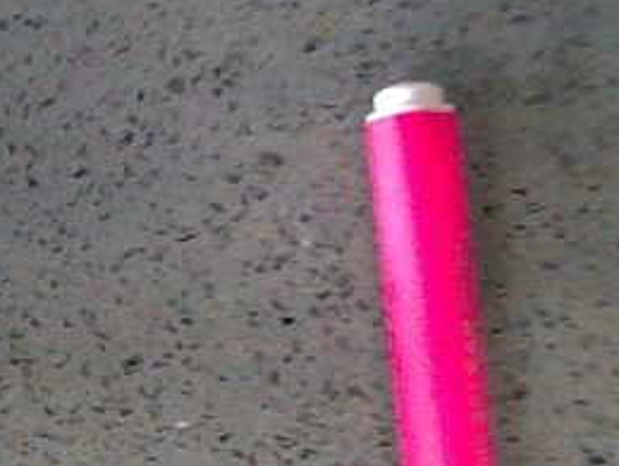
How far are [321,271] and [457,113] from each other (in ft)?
0.122

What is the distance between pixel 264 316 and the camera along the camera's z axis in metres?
0.176

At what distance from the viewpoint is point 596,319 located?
0.164 meters

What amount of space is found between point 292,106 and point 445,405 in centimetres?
5.9

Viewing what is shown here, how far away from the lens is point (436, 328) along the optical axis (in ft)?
0.522

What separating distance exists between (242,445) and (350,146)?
58 mm

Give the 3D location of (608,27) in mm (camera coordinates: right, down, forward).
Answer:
(51, -36, 164)

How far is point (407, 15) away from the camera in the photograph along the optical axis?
171mm

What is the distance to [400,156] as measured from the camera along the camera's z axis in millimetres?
163

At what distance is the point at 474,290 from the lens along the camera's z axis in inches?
6.40

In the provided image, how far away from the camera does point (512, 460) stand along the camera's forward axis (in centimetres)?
16.8

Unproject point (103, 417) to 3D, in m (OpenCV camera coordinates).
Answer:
(-0.039, 0.035, 0.182)

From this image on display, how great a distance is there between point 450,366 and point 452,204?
27 mm

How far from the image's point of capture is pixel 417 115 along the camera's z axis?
0.163 m

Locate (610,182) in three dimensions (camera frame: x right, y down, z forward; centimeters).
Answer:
(5.1, -0.9, 16.4)

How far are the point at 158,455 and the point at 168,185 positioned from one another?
51 mm

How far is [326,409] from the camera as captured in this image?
17.3 centimetres
